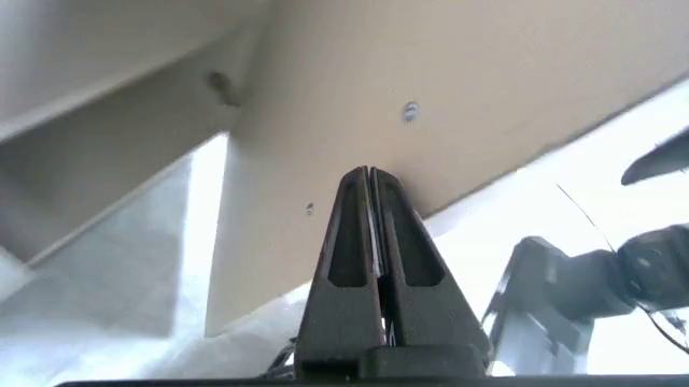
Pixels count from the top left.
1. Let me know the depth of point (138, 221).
64.8 centimetres
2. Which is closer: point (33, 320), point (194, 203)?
point (33, 320)
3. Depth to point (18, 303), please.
53.0 centimetres
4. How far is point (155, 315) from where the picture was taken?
63.3 centimetres
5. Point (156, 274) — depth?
64.6 centimetres
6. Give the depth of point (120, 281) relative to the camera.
60.8 centimetres
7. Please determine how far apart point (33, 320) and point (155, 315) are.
16.7 centimetres
